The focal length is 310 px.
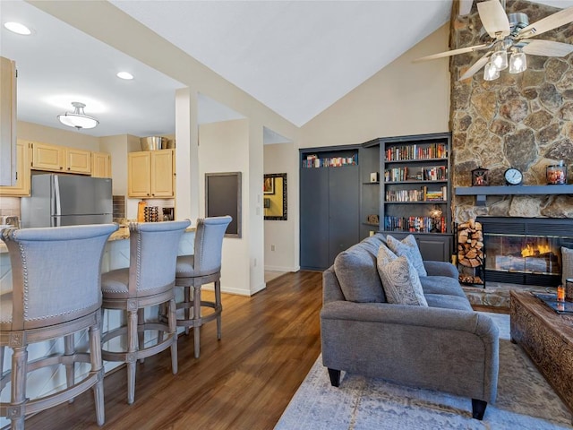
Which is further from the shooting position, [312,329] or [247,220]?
[247,220]

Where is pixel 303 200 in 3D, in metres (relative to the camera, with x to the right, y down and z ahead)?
(0.32, -0.28, 5.93)

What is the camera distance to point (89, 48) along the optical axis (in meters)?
2.36

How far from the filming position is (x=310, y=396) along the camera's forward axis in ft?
6.54

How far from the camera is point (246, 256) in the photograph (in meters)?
4.29

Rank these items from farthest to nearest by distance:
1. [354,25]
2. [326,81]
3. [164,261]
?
[326,81]
[354,25]
[164,261]

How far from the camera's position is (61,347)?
201 cm

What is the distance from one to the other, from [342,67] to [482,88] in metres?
2.00

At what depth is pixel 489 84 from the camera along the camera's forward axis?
4.37 metres

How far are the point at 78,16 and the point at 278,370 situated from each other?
114 inches

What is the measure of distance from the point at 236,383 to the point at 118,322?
1.05 m

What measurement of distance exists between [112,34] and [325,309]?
101 inches

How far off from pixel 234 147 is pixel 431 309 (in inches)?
129

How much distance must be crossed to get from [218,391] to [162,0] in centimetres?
295

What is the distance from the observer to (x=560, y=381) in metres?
1.91

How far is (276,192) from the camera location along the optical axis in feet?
19.5

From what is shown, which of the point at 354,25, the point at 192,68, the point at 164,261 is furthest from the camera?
the point at 354,25

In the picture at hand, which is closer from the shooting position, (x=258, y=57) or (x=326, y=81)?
(x=258, y=57)

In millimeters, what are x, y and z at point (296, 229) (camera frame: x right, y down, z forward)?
(197, 282, 5902)

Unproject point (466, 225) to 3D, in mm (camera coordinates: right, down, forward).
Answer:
(2518, 144, 4312)

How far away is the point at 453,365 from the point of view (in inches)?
68.9

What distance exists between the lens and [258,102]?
4.36 m

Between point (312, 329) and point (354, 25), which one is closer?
point (312, 329)
